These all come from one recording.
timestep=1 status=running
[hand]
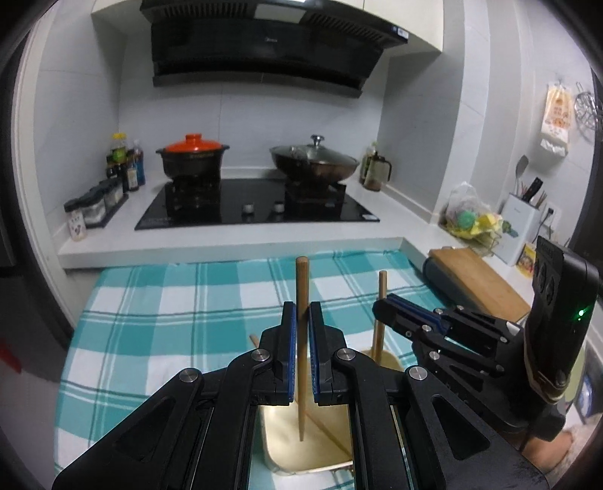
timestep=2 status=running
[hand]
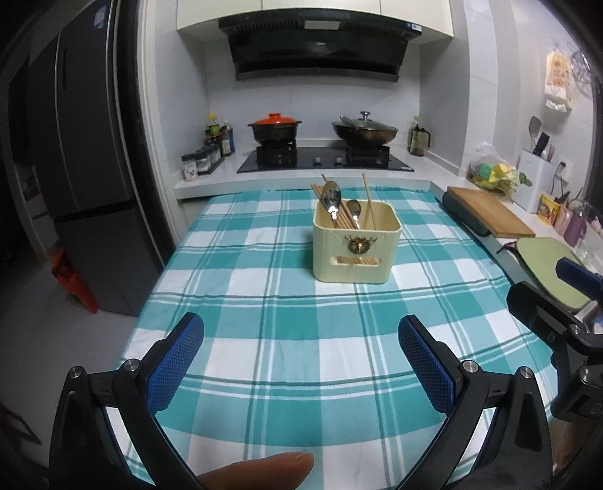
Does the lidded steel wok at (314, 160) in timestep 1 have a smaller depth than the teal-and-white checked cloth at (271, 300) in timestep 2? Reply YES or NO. NO
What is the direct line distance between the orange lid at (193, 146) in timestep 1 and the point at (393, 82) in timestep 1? About 38.1in
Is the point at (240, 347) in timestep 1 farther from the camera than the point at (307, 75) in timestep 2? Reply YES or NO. NO
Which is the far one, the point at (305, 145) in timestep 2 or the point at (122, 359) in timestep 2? The point at (305, 145) in timestep 2
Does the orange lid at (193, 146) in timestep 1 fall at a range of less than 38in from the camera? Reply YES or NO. YES
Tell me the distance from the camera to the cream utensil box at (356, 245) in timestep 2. About 15.7in
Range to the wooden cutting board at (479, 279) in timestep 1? About 18.8in
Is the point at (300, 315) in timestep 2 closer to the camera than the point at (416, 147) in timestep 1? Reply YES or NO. YES
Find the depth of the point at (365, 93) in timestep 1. About 36.5in
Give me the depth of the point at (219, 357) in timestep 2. About 12.8in
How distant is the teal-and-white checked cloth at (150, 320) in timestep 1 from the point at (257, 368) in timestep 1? About 16.0in
